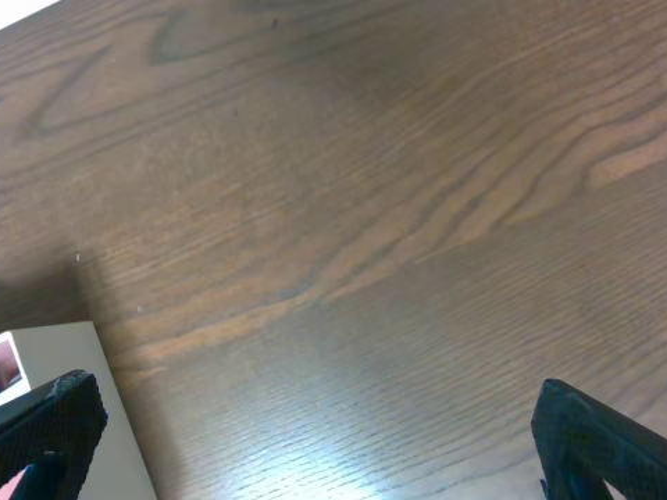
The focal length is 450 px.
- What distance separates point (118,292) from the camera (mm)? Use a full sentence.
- Point (118,292) has a depth from the camera of 372 mm.
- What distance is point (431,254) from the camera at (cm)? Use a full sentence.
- The camera is separated from point (431,254) by 35.8 cm.
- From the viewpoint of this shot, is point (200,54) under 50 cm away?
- yes
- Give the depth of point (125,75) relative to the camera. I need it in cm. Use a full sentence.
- Point (125,75) sits 38.9 cm from the camera.
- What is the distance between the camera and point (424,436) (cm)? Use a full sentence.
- Point (424,436) is at a depth of 34.7 cm.
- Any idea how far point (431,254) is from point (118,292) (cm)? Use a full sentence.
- The Euclidean distance from point (431,254) to point (118,292) measures 26.1 cm.
